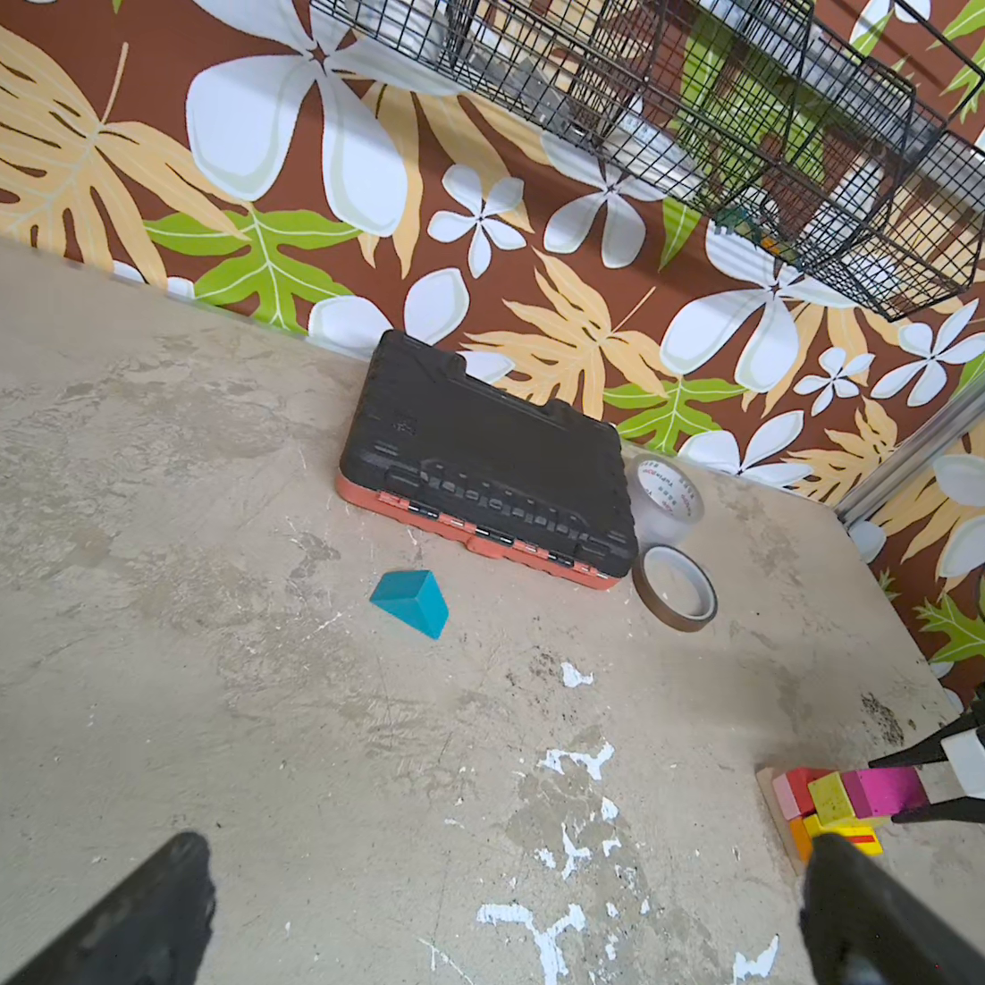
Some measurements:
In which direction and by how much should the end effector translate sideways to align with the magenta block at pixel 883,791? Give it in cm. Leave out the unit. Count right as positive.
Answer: 26.9
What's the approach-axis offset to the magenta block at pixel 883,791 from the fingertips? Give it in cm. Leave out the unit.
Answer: 23.7
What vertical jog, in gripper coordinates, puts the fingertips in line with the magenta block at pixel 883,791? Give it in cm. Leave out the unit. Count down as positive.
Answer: 25.6
